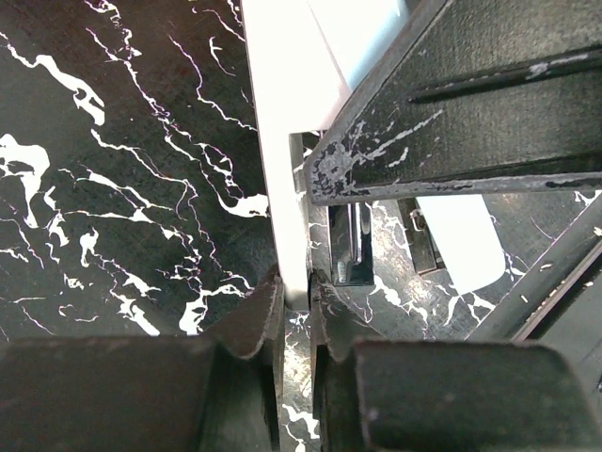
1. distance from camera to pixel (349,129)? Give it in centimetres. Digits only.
9.1
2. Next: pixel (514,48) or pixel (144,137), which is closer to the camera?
pixel (514,48)
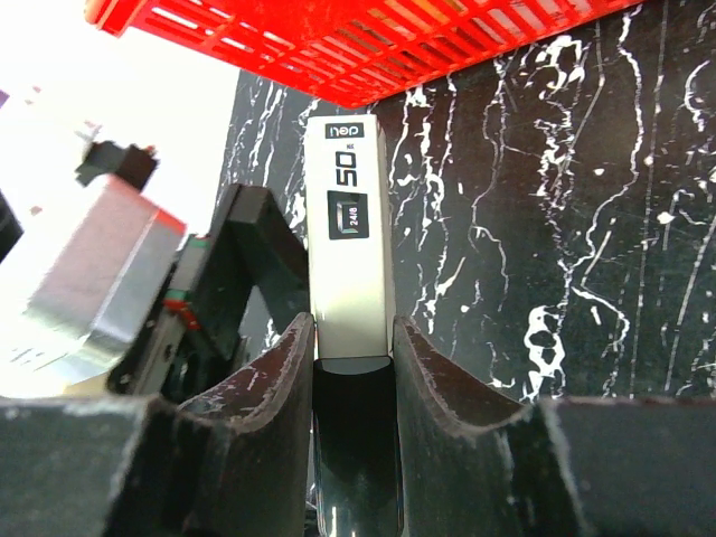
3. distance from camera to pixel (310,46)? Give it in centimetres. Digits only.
33.5
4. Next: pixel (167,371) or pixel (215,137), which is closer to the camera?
pixel (167,371)
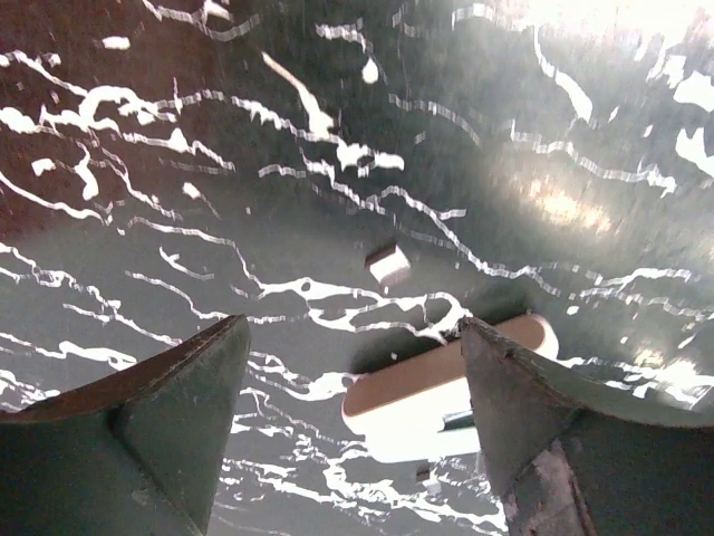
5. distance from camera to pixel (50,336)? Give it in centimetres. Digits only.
24.4
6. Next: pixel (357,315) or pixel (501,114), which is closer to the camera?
pixel (501,114)
